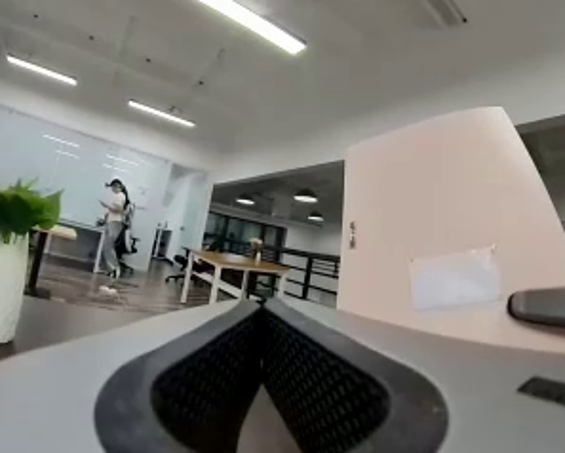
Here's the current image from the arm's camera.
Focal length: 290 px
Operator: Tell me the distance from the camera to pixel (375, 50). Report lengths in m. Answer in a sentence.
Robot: Pixel (375, 50) sits 3.14 m from the camera.
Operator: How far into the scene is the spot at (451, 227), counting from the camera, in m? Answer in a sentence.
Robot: The spot at (451, 227) sits 0.31 m from the camera.
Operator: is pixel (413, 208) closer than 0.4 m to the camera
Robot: Yes
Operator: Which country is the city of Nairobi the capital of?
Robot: Kenya.
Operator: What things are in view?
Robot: In view are a green plant in a white pot, a standing person, a wooden-topped table, office chairs, a pink panel with a white sheet on it, ceiling lights, and black gripper fingers.
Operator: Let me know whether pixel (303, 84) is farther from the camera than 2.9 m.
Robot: Yes
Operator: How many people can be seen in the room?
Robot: There is one person in the room.
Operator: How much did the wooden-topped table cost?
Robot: Can't tell from a photo.
